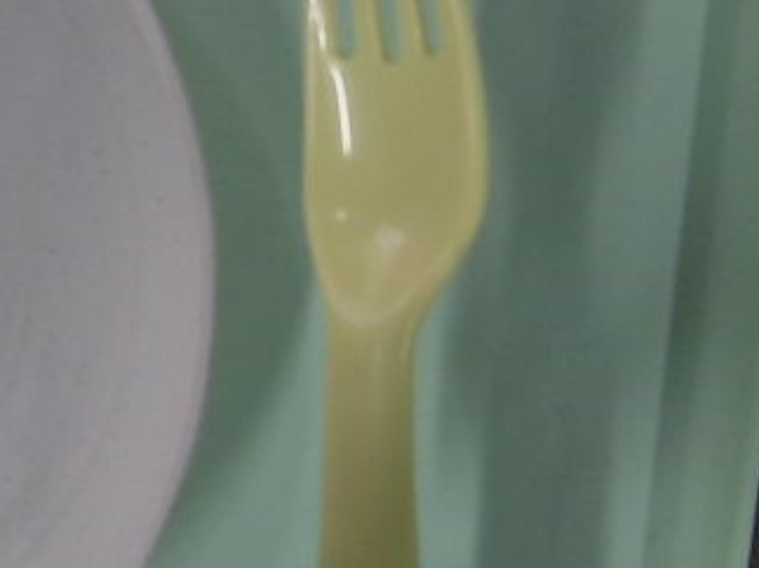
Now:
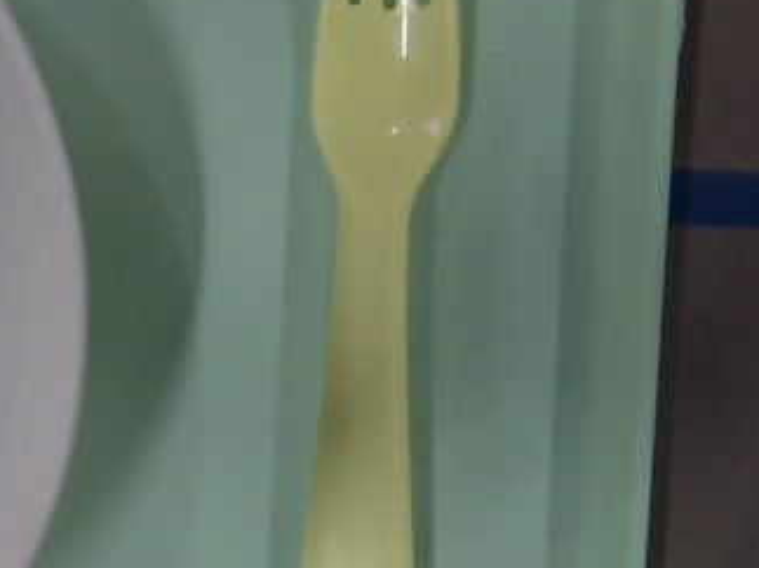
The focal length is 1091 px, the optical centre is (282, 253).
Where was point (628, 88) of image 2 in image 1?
[758, 96]
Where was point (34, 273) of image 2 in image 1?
[159, 264]
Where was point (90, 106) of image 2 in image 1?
[213, 96]
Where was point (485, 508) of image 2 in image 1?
[590, 505]
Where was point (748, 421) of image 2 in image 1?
out of view
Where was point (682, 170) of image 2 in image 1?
out of view
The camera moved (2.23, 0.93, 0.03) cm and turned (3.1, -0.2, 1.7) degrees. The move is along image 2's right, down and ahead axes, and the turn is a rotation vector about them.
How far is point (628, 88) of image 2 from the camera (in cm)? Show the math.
Same point in image 1: (758, 96)
Lens distortion: small
With the camera's turn undone = (758, 96) rotated by (-3.1, 0.2, -1.7) degrees = (755, 142)
Parallax in x = 755 − 628 = 127 px
Pixels from centre = 755 − 282 = 473 px
Depth = (focal length × move right − pixels from centre × move ahead) / parallax = (1091 × 2.23 − 473 × 0.03) / 127 = (2432.93 − 14.19) / 127 = 2418.74 / 127 = 19.0 cm
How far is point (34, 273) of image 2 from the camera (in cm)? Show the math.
Same point in image 1: (159, 264)
Lens distortion: small
With the camera's turn undone = (159, 264) rotated by (-3.1, 0.2, -1.7) degrees = (164, 327)
Parallax in x = 164 − 34 = 130 px
Pixels from centre = 164 − 282 = -118 px
Depth = (focal length × move right − pixels from centre × move ahead) / parallax = (1091 × 2.23 − (-118) × 0.03) / 130 = (2432.93 − (-3.54)) / 130 = 2436.47 / 130 = 18.7 cm
